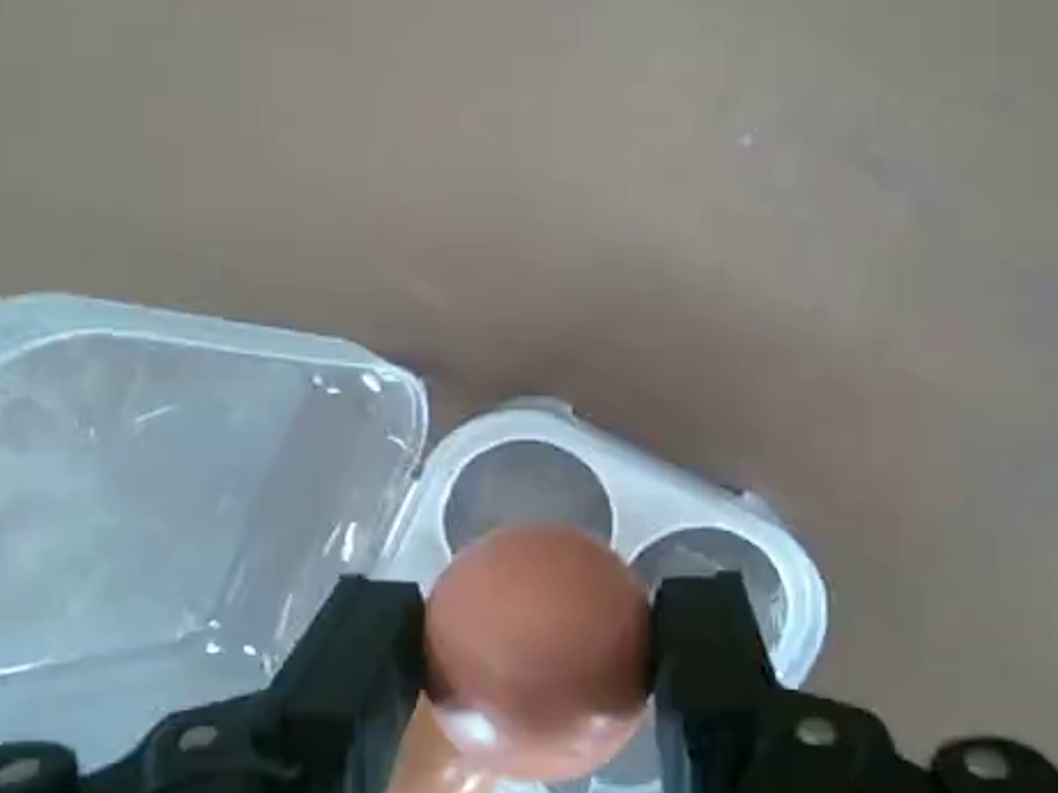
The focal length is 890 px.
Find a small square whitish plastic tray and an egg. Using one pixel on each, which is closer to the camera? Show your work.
Small square whitish plastic tray: at (118, 499), depth ~ 18.1 cm
Egg: at (537, 610), depth ~ 12.7 cm
Compare the depths: 12.7 < 18.1
Answer: egg
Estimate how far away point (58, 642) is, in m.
0.182
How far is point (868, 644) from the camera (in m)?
0.244
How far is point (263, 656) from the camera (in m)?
0.211
